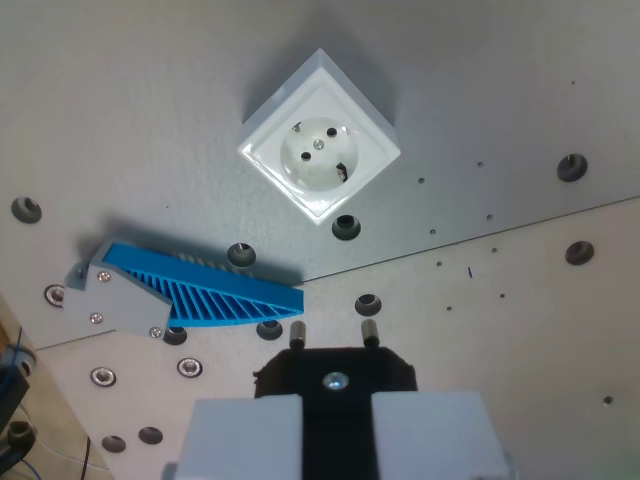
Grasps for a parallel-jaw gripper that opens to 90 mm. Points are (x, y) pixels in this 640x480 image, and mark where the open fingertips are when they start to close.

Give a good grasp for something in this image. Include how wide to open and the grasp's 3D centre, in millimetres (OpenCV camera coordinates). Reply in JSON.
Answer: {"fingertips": [[214, 335], [246, 241]], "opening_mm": 74, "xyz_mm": [-58, 24, 388]}

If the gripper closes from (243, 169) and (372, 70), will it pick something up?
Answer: Yes

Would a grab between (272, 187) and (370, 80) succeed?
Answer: Yes

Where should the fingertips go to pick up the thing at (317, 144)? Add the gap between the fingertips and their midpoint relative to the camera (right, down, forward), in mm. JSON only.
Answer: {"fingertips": [[265, 185], [376, 81]], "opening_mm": 82, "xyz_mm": [-2, -63, 326]}

